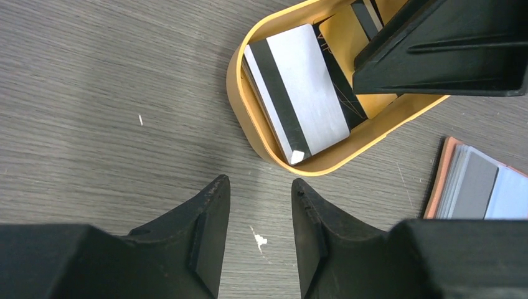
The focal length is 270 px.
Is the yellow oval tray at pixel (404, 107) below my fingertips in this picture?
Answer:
no
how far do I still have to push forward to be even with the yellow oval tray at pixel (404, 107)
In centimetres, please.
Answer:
7.7 centimeters
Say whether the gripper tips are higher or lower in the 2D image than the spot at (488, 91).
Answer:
lower
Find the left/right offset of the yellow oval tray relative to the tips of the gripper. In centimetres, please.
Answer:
right 11.2 centimeters
